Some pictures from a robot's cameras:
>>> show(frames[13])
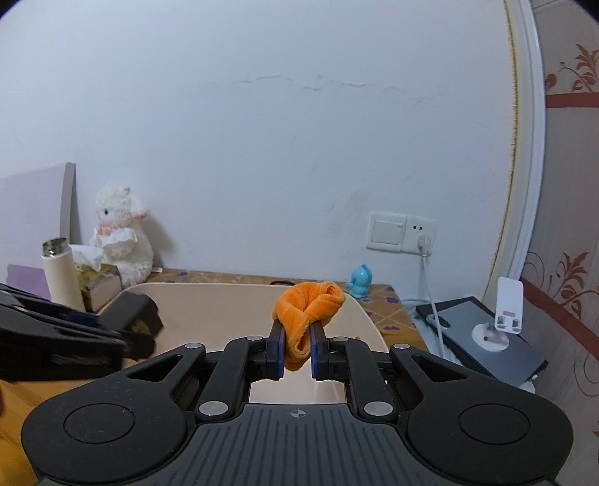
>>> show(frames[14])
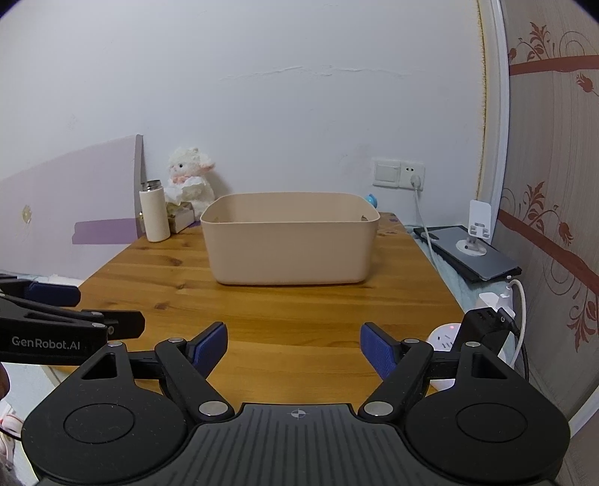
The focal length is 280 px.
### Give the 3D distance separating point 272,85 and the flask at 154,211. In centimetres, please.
50.2

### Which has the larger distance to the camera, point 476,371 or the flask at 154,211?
flask at 154,211

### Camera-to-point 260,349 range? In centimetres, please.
33.5

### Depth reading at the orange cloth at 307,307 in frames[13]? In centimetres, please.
13.9

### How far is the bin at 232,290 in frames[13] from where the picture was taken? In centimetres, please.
34.5

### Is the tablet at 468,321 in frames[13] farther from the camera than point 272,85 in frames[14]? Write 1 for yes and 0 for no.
0

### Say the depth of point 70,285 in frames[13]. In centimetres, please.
37.3

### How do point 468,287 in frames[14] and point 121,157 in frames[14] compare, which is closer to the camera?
point 468,287 in frames[14]

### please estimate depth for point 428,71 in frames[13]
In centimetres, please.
47.4

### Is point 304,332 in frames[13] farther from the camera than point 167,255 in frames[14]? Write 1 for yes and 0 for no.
0

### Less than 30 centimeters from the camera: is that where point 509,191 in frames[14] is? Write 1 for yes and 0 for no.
0

